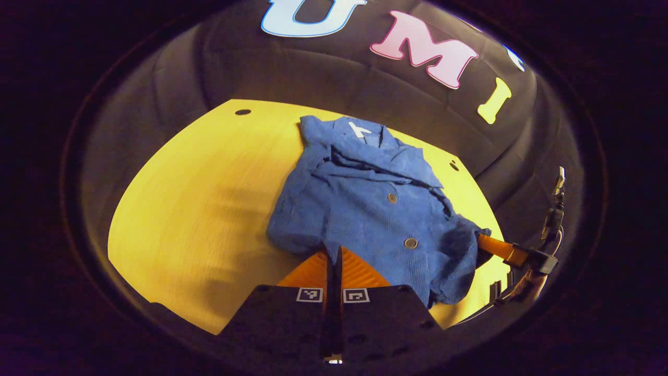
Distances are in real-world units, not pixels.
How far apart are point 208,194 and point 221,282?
0.148 metres

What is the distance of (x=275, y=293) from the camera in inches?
2.62

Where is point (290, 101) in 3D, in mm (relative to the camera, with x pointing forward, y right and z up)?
(518, -159, 385)

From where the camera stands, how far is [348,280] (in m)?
0.089

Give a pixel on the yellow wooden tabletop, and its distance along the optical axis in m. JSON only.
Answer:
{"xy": [198, 209], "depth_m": 0.181}

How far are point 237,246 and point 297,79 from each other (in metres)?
0.578

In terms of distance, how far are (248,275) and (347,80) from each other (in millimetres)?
610

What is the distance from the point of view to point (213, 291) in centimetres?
11.8

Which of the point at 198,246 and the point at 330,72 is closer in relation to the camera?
the point at 198,246

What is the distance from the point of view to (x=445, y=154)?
0.601 meters

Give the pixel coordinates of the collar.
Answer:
[359,128]

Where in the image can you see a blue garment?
(365, 209)

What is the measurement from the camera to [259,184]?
0.242 metres

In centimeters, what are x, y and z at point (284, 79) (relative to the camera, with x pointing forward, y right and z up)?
(43.3, -16.9, 44.6)

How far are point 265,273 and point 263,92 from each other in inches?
25.53

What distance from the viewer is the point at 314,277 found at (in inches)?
3.68

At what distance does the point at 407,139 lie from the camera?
0.568m

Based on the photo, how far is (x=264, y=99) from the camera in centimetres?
50.9

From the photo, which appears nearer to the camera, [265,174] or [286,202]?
[286,202]

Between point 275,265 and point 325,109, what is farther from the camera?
point 325,109
